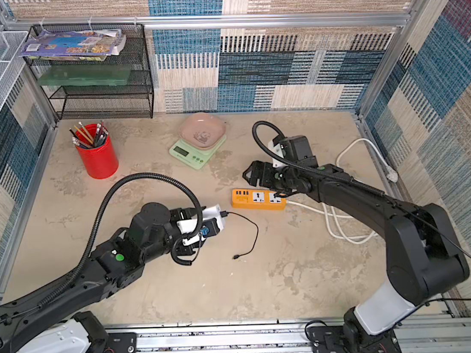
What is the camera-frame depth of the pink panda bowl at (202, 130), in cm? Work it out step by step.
Opposite edges: (179, 130), (225, 130)
True size ≈ 15.7 cm
Apparent size = 225 - 179 = 46 px
Focal length ≈ 320 px
Distance = focal length * true size / apparent size = 320 * 15.7 / 46 = 109.2 cm
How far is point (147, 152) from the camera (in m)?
1.127
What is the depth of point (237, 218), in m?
0.750
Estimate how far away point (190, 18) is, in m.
0.977
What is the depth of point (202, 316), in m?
0.798
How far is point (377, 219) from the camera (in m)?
0.529
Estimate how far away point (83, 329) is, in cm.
64.5
